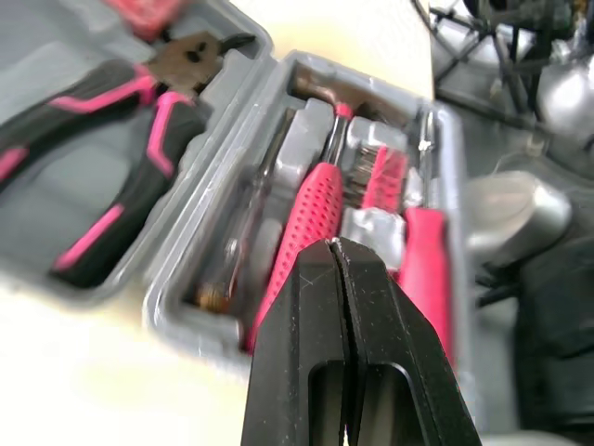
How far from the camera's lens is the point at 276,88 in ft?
0.66

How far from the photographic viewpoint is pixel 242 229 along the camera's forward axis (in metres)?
0.15

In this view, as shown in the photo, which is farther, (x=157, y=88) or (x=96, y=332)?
(x=157, y=88)

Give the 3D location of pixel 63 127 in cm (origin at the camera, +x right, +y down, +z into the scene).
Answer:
(-9.4, -3.6, 14.8)

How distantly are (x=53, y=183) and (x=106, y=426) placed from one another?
0.09m

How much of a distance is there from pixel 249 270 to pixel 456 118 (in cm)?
17.7

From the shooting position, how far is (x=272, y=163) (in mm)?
181

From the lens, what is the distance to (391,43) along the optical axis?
0.32 m

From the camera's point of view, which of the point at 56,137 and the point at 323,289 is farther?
the point at 56,137

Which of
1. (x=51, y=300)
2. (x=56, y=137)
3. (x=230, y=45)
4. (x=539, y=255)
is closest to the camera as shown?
(x=51, y=300)

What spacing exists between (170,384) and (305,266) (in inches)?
3.06

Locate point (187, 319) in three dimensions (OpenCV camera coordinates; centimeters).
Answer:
(-3.6, 3.3, 11.9)

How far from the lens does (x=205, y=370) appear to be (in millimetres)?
127

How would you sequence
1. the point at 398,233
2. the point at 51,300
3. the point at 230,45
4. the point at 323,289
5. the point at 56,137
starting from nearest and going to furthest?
1. the point at 323,289
2. the point at 51,300
3. the point at 56,137
4. the point at 398,233
5. the point at 230,45

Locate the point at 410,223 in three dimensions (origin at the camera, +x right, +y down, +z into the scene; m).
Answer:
(0.055, 0.003, 0.180)

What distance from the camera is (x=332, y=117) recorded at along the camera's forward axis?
0.21 meters

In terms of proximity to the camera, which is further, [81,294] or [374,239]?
[374,239]

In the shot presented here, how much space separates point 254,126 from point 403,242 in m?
0.09

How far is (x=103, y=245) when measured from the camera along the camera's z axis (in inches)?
5.03

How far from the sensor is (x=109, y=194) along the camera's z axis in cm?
14.6

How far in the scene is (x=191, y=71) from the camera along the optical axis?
19.5cm

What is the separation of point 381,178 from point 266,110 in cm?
6.9

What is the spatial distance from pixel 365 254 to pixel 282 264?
7.3 cm
